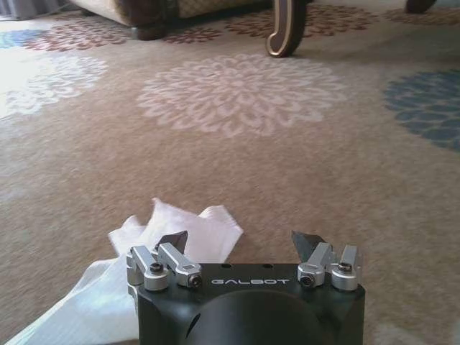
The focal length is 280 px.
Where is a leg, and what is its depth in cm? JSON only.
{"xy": [284, 39], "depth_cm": 69.1}
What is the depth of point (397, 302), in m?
0.235
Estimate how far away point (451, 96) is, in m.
0.502
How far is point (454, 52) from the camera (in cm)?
67.0
